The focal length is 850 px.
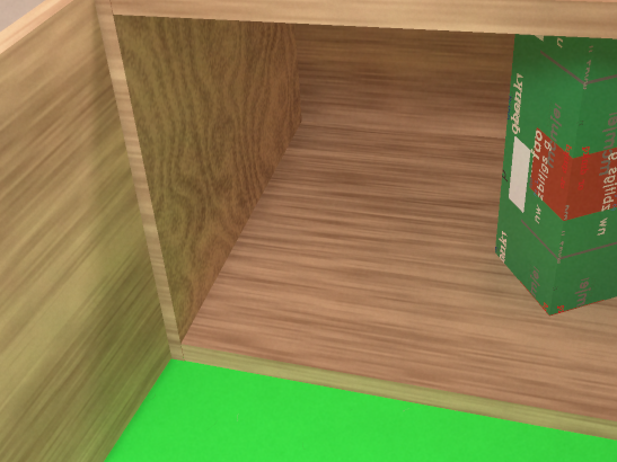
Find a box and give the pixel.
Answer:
(592, 162)

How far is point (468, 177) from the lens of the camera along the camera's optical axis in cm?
70.9

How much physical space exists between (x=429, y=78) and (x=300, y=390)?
1.032ft

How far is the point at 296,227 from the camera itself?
0.669m

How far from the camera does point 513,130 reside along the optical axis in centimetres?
55.8

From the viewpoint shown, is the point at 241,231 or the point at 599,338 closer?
the point at 599,338

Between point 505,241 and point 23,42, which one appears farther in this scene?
point 505,241

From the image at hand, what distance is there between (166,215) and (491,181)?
0.297 meters

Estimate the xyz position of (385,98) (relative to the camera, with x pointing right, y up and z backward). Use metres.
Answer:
(0.068, 0.118, -0.760)

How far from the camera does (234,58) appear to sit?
60.5 cm

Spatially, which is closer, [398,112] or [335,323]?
[335,323]

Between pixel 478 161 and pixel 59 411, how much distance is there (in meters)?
0.417

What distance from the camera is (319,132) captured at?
78.0 centimetres

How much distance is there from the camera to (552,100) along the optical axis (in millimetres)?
505

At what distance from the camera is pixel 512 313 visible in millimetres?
581

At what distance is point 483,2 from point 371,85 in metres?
0.382

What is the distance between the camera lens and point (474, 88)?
0.731 metres

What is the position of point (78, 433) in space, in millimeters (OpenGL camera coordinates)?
(-131, -116, -482)
